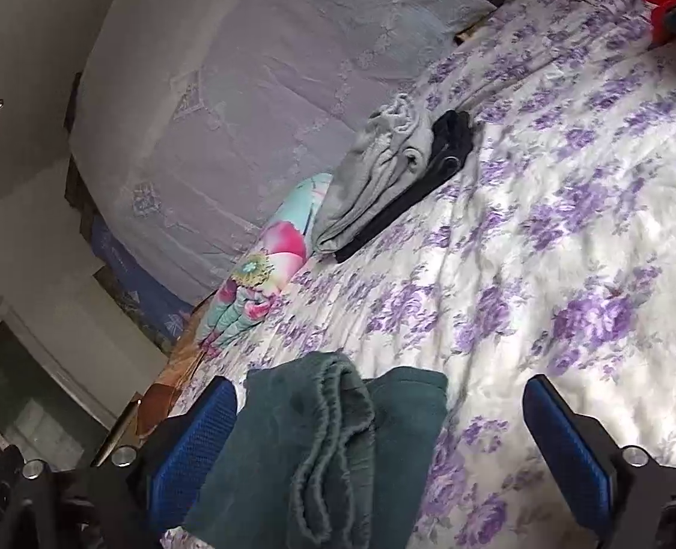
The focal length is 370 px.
Estimate how far the flowered bedspread at pixel (649, 241) lies from pixel (84, 309) in the physical scene.
2278 millimetres

Less than 60 millimetres between the lens and the flowered bedspread at pixel (649, 241)? Write 1 for yes and 0 for no.
0

What is the distance between the camera and pixel (659, 146)?
143 millimetres

Range to pixel (226, 191)?
1115 millimetres

